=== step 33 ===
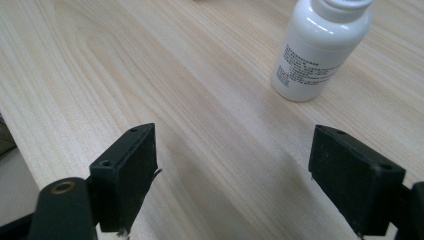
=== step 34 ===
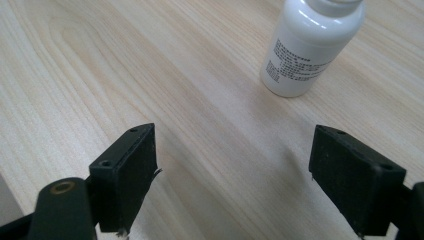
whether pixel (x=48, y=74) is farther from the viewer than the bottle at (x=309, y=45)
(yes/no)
yes
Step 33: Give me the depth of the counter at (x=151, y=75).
The camera is 139 millimetres from the counter at (x=151, y=75).
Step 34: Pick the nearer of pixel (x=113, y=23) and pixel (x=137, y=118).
Pixel (x=137, y=118), I think.
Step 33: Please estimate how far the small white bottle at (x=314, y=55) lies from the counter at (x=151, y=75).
Straight line: 95 millimetres.
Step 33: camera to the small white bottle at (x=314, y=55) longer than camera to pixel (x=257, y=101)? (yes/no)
no
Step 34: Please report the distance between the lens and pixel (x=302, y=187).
It's about 108 millimetres away.
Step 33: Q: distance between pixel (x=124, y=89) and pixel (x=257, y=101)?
Somewhere around 83 millimetres.
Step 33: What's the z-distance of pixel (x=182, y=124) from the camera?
About 125 millimetres.
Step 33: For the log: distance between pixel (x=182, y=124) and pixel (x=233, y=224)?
About 59 millimetres apart.
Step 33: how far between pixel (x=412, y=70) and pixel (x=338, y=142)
The distance is about 106 millimetres.
